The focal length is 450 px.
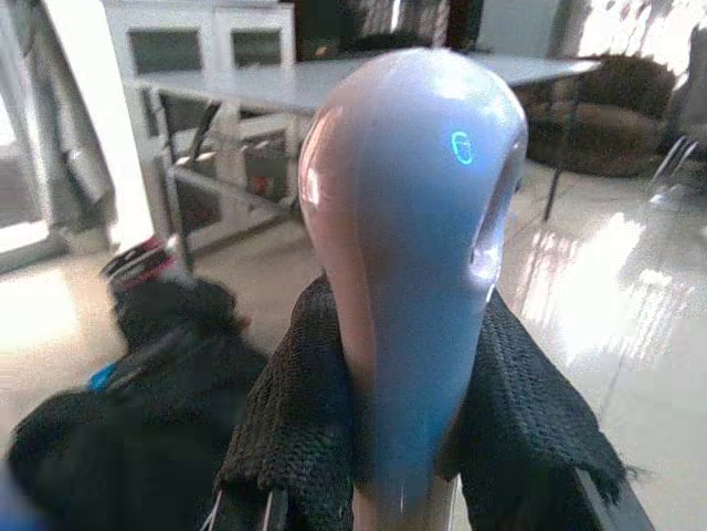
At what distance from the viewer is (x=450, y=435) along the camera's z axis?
67mm

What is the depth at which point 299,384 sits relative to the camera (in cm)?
6.3

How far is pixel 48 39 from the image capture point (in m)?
1.302

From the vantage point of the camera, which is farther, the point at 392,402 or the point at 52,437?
the point at 52,437

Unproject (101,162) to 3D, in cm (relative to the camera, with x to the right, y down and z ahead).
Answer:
(-81.5, -33.0, 142.0)

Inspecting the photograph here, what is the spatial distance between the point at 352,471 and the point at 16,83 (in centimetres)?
173.3

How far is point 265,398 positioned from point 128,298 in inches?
38.91

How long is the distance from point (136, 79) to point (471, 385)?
1.215m

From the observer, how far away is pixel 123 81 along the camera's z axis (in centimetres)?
120.8

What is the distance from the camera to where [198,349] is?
895 mm

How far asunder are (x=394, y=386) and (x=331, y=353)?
0.036 feet

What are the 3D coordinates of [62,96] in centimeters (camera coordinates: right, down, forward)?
(-88.8, -50.9, 134.1)

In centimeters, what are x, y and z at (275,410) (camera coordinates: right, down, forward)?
(-1.1, 1.9, 6.1)

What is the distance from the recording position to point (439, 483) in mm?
73

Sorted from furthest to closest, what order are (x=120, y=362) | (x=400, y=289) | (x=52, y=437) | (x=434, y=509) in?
(x=120, y=362), (x=52, y=437), (x=434, y=509), (x=400, y=289)

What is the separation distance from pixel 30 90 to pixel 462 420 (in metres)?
1.686

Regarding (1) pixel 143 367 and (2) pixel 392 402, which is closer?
(2) pixel 392 402

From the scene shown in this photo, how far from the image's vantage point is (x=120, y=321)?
0.938 meters

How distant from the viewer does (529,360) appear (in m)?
0.065

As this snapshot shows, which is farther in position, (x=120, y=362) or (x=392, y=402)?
(x=120, y=362)

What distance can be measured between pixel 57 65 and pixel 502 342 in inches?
65.54

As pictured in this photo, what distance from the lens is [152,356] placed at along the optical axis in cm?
85.3

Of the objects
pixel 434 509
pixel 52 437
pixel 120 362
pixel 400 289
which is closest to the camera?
pixel 400 289
